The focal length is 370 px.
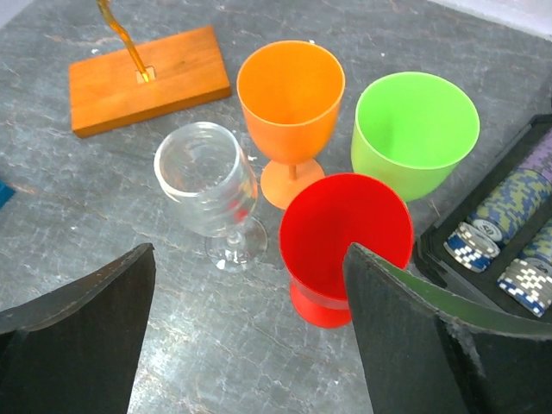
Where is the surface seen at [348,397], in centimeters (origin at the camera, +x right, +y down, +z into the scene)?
(6.5, 17.4, 34.3)

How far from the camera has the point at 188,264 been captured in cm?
40.1

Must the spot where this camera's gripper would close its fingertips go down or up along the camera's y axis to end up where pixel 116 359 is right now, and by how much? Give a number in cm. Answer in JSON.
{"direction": "down", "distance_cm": 2.6}

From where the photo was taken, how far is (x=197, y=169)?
0.899ft

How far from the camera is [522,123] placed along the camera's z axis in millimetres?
453

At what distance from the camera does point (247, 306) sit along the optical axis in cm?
38.0

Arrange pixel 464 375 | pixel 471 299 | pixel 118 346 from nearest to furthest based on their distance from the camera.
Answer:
pixel 464 375 < pixel 118 346 < pixel 471 299

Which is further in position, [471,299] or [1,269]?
[1,269]

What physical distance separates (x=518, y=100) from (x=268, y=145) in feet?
1.151

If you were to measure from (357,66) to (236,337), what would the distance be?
14.70 inches

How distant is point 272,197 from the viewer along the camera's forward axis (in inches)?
16.85

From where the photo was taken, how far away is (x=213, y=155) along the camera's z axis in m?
0.272

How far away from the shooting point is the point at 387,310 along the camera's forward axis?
0.102 meters

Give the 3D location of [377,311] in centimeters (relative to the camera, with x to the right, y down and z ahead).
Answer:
(2.9, 3.1, 11.0)

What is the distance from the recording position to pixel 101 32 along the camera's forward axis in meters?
0.560

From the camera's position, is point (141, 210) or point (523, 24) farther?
point (523, 24)

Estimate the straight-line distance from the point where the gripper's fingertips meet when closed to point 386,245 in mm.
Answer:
127

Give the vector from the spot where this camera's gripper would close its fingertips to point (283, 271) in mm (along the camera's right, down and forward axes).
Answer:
(18, 50, 245)

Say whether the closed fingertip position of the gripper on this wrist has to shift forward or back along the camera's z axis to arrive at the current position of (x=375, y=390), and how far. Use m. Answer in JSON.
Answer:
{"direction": "back", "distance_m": 0.036}

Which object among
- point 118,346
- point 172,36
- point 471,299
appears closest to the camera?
point 118,346

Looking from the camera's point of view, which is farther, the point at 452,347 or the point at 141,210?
the point at 141,210

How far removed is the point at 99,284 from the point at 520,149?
412mm

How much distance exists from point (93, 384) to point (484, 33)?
602 mm

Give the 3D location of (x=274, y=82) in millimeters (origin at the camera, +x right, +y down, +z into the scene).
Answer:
(-2, -109, 326)

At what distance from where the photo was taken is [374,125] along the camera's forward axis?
1.044ft

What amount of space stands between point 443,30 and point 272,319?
447 millimetres

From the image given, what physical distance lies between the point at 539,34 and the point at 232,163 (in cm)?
49.6
